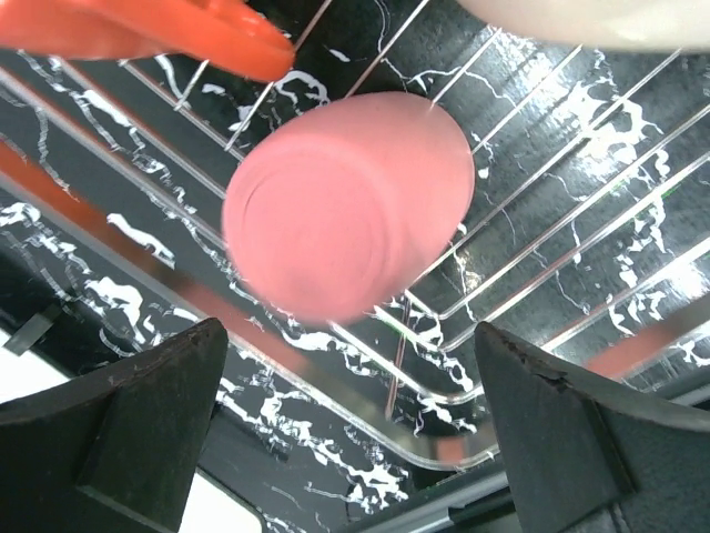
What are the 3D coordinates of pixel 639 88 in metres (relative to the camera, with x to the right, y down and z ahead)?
(0.134, -0.087, 0.203)

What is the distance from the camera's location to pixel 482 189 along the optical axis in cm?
23.6

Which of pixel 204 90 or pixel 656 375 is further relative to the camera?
pixel 656 375

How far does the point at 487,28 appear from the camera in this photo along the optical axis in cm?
19.8

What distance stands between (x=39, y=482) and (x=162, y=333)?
0.896 feet

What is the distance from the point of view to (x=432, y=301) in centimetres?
27.5

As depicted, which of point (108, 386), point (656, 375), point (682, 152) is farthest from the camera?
point (656, 375)

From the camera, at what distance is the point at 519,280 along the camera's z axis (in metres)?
0.261

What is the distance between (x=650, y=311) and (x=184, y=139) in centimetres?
29.4

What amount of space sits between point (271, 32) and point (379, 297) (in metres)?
0.116

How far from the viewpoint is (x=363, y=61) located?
21.1 cm

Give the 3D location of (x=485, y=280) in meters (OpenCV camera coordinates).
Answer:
(0.078, 0.006, 0.263)

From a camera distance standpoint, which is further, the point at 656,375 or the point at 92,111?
the point at 656,375

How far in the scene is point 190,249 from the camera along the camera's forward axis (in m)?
0.276

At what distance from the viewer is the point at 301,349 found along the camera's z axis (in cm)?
30.7

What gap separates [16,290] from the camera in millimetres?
310

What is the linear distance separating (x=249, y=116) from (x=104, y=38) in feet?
0.351
